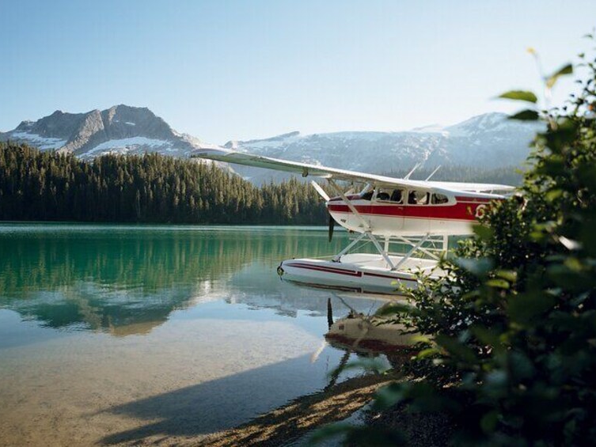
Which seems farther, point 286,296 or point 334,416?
point 286,296

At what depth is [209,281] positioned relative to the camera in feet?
56.8

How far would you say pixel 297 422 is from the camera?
4.87m

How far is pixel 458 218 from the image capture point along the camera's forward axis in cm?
1297

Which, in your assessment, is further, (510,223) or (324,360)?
(324,360)

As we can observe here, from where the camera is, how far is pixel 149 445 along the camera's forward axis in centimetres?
463

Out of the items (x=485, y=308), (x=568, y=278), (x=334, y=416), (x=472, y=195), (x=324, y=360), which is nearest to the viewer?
(x=568, y=278)

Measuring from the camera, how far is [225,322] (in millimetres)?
10506

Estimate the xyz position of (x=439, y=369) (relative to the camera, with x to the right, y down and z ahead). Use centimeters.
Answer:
(112, 116, 348)

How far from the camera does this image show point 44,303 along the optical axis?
43.0 feet

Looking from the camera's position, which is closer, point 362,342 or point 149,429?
point 149,429

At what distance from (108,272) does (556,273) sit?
70.3 ft

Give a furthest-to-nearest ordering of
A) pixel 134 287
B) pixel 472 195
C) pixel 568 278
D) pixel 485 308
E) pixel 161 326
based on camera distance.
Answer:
pixel 134 287 → pixel 472 195 → pixel 161 326 → pixel 485 308 → pixel 568 278

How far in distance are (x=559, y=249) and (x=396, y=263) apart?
14075mm

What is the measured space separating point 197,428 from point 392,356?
358cm

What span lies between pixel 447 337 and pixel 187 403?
5425 mm

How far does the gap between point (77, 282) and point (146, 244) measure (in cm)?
1981

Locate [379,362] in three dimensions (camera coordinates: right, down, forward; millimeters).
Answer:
(340, 580, 1834)

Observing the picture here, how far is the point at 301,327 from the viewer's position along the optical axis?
9969 millimetres

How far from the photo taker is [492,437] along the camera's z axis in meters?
0.96

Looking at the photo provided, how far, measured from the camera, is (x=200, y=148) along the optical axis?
10.2 meters

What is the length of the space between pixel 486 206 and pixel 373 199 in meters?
11.1

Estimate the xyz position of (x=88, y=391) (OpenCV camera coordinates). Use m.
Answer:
(-2.92, 2.34, 6.23)
